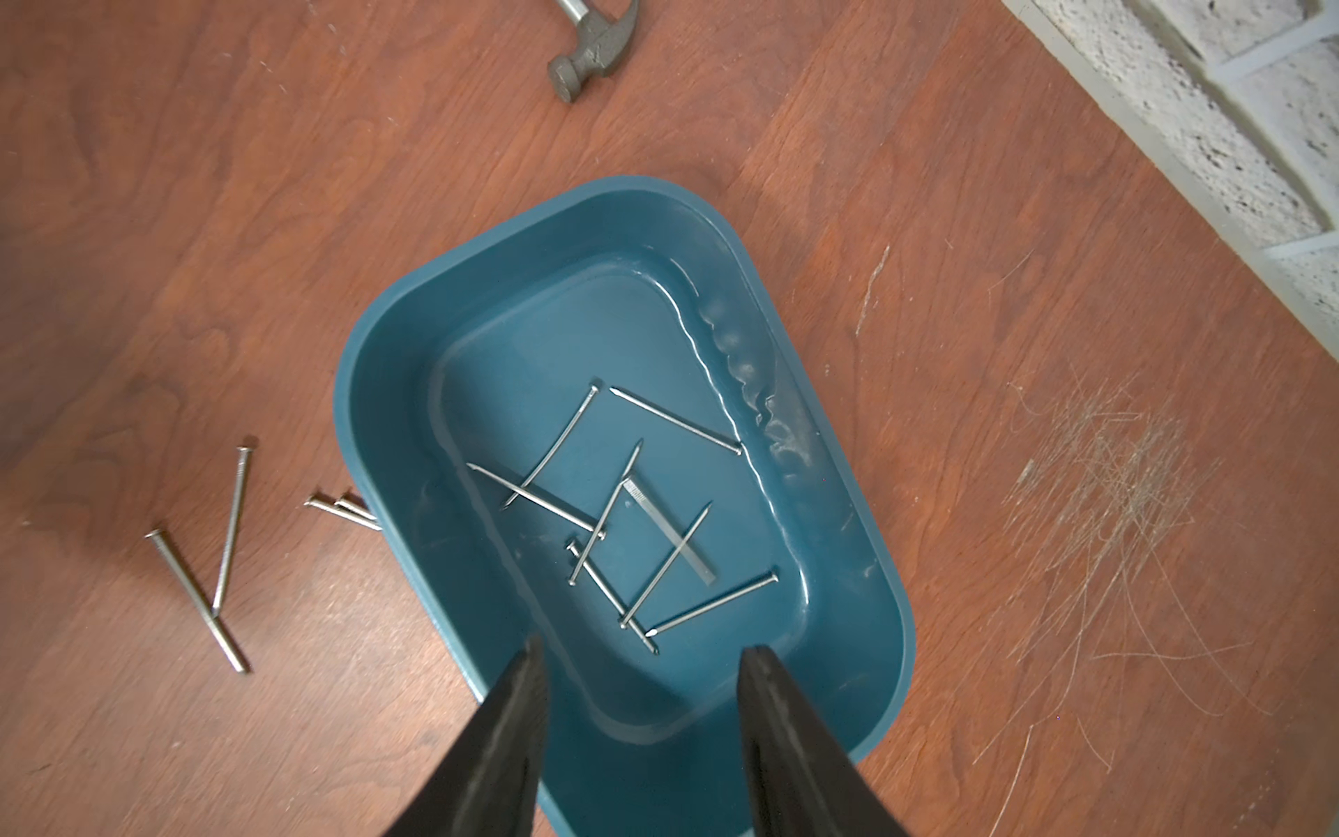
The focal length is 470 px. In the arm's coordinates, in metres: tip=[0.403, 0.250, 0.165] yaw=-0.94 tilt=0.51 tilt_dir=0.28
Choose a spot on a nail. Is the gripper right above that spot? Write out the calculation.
Nail: pixel (760, 582)
Going straight down, the gripper lands at: (597, 521)
Gap right in the picture ≈ 0.089 m
Gap up in the picture ≈ -0.035 m
Picture right, in the arm's axes = (cos(yaw), sin(yaw)) = (cos(-0.94), sin(-0.94)) = (0.590, -0.808)
Picture up, in the arm's axes = (-sin(yaw), cos(yaw)) = (0.808, 0.590)
Move = gap right · picture right + gap up · picture up = 0.089 · (0.590, -0.808) + (-0.035) · (0.808, 0.590) = (0.024, -0.093) m
Target = tip + move = (0.403, 0.250) + (0.024, -0.093) = (0.427, 0.157) m
Length of the move = √(0.024² + (-0.093)²) = 0.096 m
Lined up (within 0.02 m)? 0.096 ≥ 0.02, so no
